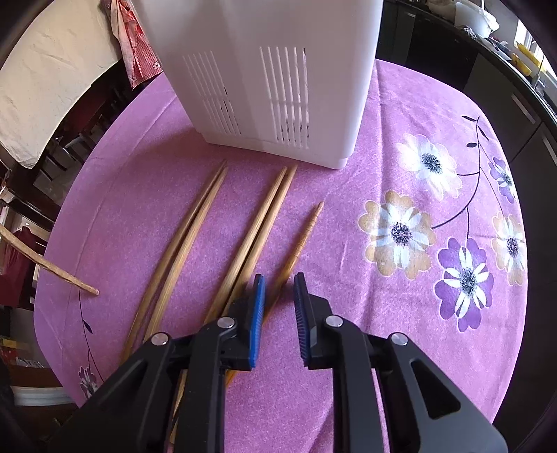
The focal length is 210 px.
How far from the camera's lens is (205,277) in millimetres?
137

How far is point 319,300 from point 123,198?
204 mm

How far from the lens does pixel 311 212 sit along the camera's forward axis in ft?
0.479

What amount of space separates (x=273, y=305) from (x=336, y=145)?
0.110 m

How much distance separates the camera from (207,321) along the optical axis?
12.3 centimetres

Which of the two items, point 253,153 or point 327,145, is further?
point 253,153

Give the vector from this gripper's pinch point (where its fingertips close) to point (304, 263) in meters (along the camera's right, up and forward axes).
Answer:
(0.017, 0.015, 0.004)

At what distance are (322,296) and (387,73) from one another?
306mm

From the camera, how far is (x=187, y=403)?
0.041 metres

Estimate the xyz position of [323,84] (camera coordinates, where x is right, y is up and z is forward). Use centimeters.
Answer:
(2.4, 7.3, 8.9)

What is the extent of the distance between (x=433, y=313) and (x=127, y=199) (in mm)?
277

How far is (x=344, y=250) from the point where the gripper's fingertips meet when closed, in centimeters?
4.9

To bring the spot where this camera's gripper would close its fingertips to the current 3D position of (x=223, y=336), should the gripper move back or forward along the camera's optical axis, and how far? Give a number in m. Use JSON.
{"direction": "back", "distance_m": 0.057}

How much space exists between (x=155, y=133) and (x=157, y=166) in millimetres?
61

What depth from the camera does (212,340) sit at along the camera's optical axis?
2.70 inches

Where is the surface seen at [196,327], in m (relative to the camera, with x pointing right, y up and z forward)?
(-0.054, -0.065, 0.125)

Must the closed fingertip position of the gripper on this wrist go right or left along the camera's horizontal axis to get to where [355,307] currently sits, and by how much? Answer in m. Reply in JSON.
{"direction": "right", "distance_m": 0.048}

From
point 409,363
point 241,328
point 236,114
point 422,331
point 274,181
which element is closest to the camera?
point 409,363

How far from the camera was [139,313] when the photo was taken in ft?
0.428

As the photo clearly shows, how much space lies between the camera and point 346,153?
0.447ft

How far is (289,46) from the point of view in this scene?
0.237 feet

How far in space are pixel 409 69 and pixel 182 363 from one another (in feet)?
1.393

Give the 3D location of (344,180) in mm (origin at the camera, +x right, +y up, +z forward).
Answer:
(51, 37, 153)

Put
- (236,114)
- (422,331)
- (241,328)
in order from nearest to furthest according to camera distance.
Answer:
(241,328) → (422,331) → (236,114)

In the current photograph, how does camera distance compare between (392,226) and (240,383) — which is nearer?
(240,383)

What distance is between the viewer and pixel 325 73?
0.267 ft
